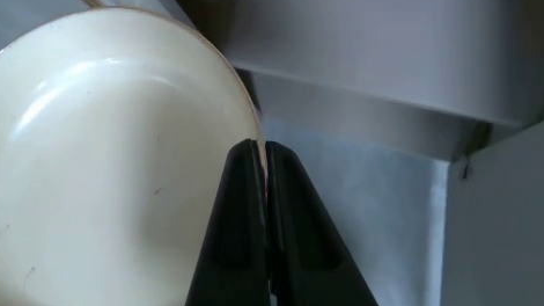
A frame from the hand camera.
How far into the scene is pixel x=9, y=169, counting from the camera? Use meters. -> approximately 0.166 meters
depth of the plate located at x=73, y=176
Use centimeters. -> approximately 16.6 centimeters
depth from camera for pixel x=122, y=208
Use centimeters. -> approximately 16.2 centimeters
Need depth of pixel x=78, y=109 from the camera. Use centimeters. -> approximately 17.0 centimeters
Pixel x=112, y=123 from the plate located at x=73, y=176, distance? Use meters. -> approximately 0.031 meters
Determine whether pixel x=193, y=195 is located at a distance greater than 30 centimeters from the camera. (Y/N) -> N
